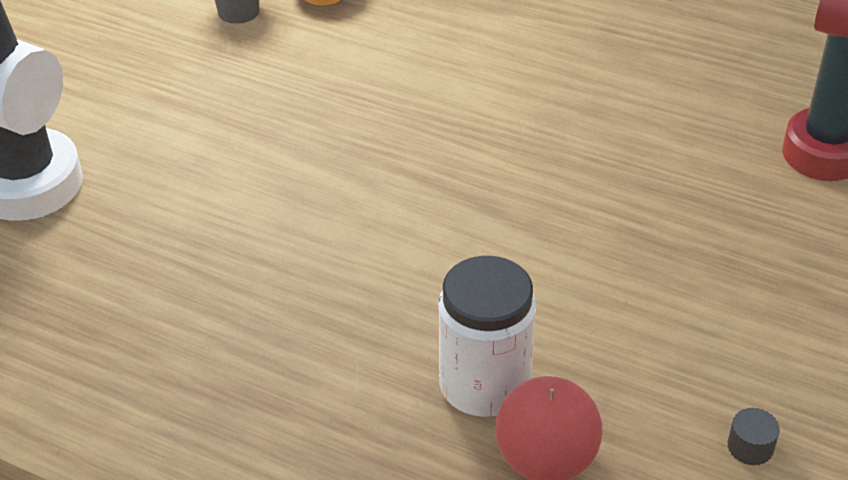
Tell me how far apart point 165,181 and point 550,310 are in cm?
39.4

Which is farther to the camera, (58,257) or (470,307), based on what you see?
(58,257)

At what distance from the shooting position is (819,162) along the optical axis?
4.022 ft

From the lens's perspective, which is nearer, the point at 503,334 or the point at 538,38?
the point at 503,334

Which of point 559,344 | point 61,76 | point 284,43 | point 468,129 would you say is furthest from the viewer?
point 284,43

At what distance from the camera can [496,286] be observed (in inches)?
38.99

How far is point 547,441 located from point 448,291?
13.3cm

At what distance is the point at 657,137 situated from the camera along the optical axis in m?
1.29

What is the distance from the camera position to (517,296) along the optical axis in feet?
3.22

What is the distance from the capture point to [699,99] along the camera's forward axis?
1.33m

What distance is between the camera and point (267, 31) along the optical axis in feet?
4.68

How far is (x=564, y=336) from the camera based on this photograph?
43.68 inches

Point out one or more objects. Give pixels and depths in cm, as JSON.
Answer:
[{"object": "jar", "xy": [485, 333], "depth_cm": 97.9}]

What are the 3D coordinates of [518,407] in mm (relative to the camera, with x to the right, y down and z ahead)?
(70, 124, 971)

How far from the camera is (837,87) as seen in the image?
1.18 metres

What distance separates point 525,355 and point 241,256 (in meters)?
0.30

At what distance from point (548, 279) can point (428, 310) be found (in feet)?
0.37

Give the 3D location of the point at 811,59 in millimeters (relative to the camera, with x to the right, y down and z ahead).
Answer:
(406, -189, 1378)
